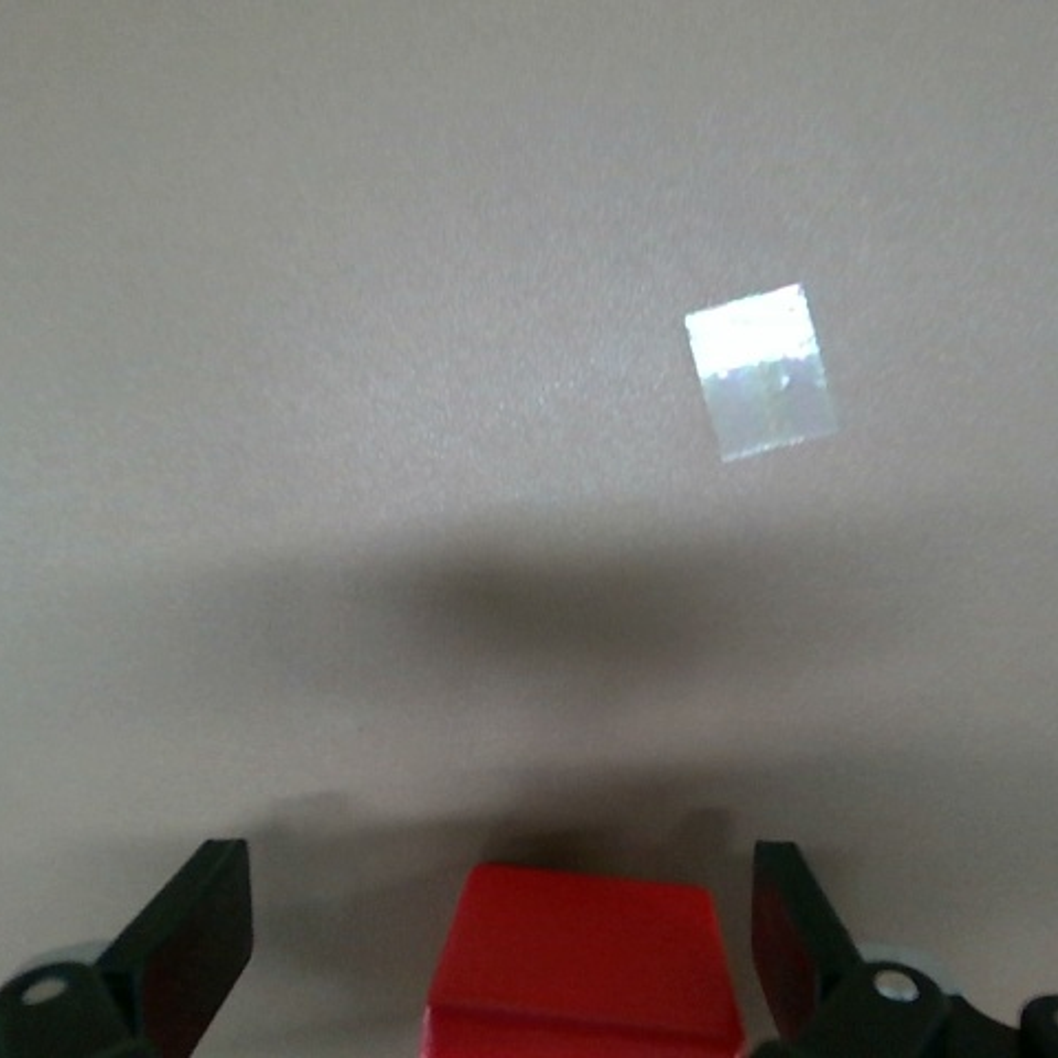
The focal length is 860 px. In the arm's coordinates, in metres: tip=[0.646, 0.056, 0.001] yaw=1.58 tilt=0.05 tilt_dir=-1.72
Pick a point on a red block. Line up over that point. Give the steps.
Red block: at (563, 964)
Going straight down, the gripper lands at: (510, 837)
Error right in the image: about 0.012 m
Error up in the image: about -0.006 m
Image right, in the arm's axes = (cos(yaw), sin(yaw)) = (cos(1.58), sin(1.58)) = (-0.009, 1.000)
Image up, in the arm's axes = (-sin(yaw), cos(yaw)) = (-1.000, -0.009)
Move = error right * image right + error up * image up = 0.012 * (-0.009, 1.000) + (-0.006) * (-1.000, -0.009) = (0.006, 0.012) m
New position = tip + move = (0.646, 0.056) + (0.006, 0.012) = (0.652, 0.068) m
Distance to move = sqrt(0.006^2 + 0.012^2) = 0.013 m
Lined up to begin with (within 0.02 m)? 0.013 < 0.02, so yes
